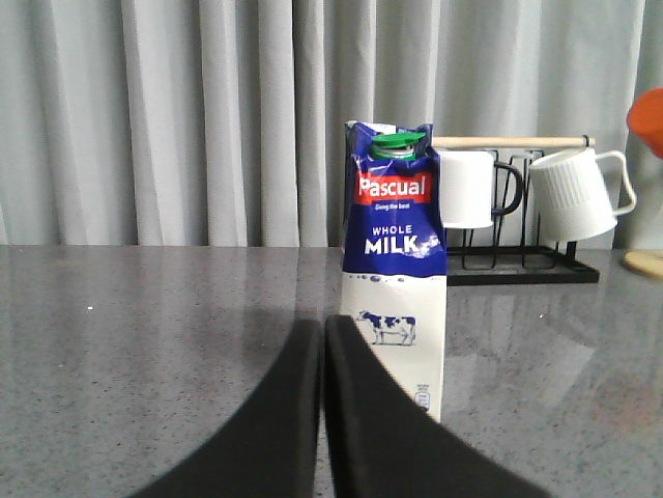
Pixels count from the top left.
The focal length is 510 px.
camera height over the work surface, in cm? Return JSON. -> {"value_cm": 21.0}
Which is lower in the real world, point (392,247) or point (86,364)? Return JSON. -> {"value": "point (86,364)"}
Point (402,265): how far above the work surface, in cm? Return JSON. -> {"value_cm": 11.4}
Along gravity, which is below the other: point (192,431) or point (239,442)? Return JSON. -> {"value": "point (192,431)"}
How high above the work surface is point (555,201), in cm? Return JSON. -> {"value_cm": 10.6}
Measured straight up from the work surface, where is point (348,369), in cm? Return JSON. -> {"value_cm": 16.5}
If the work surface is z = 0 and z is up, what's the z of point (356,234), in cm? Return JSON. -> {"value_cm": 13.4}
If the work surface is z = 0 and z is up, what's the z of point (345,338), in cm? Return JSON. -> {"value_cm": 16.5}
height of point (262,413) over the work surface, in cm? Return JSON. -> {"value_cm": 16.6}
